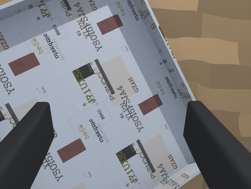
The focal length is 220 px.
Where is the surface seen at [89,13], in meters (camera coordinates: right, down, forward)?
(-0.040, -0.090, 0.249)

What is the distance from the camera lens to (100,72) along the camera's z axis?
0.823 feet

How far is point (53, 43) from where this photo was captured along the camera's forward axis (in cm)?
23.8

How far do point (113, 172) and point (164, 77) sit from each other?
0.125m

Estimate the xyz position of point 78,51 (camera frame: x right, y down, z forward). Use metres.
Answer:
(-0.052, -0.047, 0.245)

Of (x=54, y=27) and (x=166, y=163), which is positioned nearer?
(x=54, y=27)

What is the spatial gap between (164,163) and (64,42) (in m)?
0.182

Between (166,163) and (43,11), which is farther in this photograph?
(166,163)

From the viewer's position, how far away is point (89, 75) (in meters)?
0.247

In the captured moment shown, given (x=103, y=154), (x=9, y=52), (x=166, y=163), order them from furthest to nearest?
(x=166, y=163)
(x=103, y=154)
(x=9, y=52)

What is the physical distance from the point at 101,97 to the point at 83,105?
2.1cm

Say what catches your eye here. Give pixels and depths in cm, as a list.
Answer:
- tray (85, 86): 24.6 cm

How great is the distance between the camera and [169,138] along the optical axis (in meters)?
0.272

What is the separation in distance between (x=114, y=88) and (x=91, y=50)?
0.159ft

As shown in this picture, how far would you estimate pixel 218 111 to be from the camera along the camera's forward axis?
11.63 inches

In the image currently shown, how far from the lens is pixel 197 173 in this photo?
0.836 ft

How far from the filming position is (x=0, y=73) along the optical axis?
222 mm

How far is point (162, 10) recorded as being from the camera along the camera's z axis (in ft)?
0.912
